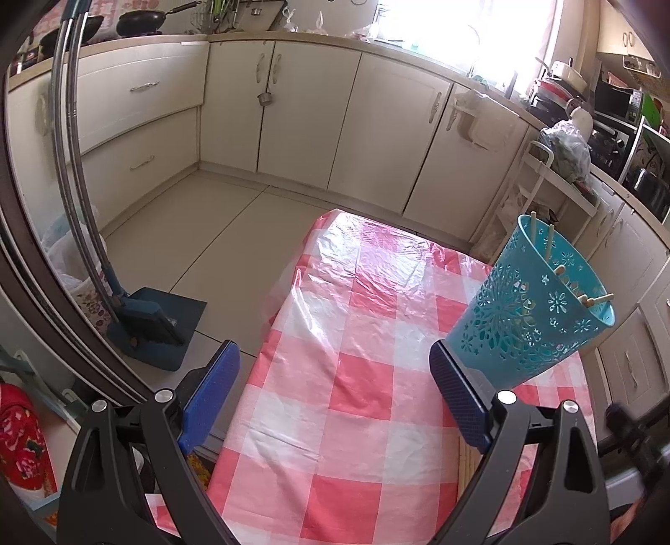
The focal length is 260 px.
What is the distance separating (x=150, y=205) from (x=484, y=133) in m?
1.561

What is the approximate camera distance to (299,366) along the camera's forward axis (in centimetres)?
22.5

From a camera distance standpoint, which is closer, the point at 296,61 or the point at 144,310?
the point at 144,310

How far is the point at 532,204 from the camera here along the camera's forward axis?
0.925 metres

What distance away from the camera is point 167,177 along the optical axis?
43.41 inches

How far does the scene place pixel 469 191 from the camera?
1.081m

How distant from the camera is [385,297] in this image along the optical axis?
315 mm

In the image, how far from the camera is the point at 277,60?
2.808 feet

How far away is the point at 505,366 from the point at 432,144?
1.068 meters

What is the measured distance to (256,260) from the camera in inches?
37.64

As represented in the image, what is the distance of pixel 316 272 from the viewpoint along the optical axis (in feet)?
1.037

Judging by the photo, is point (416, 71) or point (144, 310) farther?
point (416, 71)

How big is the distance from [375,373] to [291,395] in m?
0.085

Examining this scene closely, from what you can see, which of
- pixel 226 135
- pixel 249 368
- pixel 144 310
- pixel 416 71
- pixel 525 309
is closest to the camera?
pixel 525 309

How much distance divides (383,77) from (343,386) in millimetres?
1122

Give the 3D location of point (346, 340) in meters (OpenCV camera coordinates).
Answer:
(0.013, 0.069, 0.258)

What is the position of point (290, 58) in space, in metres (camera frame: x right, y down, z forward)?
(-0.190, -0.949, 0.842)

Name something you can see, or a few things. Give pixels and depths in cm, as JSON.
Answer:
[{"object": "blue dustpan", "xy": [189, 311], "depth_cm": 72.1}, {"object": "basket", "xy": [528, 310], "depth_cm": 15.8}, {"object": "tablecloth", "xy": [356, 377], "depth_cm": 23.1}]
